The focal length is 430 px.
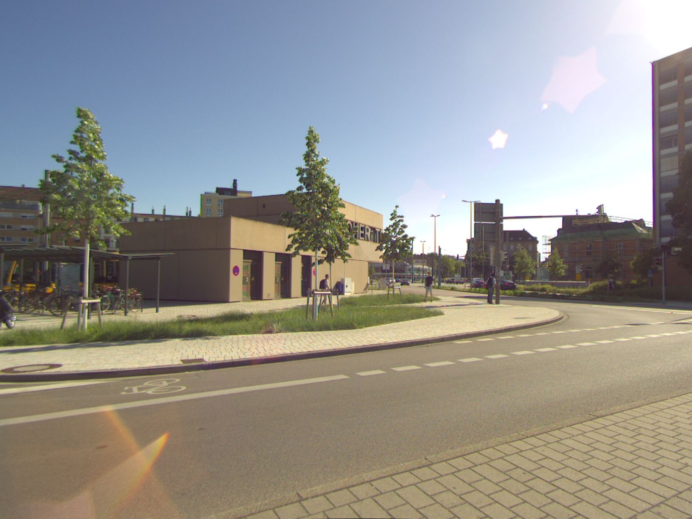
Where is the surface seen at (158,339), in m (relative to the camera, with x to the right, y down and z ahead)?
(-4.28, 1.76, 9.93)

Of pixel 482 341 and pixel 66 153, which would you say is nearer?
pixel 482 341

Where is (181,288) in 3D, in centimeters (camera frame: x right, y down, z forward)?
(-945, 163, 2494)

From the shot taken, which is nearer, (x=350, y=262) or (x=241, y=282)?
(x=241, y=282)

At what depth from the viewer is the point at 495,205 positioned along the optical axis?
25.9 metres

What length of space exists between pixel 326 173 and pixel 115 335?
7.46 meters

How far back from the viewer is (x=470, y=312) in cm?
1656

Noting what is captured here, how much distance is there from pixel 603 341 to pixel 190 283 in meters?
21.2

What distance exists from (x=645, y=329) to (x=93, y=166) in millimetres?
15007

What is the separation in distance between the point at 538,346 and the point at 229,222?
18.6 m

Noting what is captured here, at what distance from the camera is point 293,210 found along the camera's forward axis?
545 inches

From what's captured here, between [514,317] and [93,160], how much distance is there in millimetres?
13443

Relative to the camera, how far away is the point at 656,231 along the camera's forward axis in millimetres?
70807

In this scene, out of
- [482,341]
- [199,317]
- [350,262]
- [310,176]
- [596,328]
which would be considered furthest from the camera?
[350,262]

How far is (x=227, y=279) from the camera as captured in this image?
23478mm

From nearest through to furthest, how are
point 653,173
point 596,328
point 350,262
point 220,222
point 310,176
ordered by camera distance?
point 596,328 < point 310,176 < point 220,222 < point 350,262 < point 653,173

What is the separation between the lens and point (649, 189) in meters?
71.7

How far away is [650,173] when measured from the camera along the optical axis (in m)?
71.6

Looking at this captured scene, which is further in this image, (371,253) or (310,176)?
(371,253)

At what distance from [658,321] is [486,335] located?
6.92 metres

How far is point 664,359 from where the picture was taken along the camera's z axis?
7042mm

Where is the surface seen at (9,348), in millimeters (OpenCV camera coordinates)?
(-6816, 1734, 8938)

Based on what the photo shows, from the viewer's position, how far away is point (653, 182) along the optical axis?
71.1m
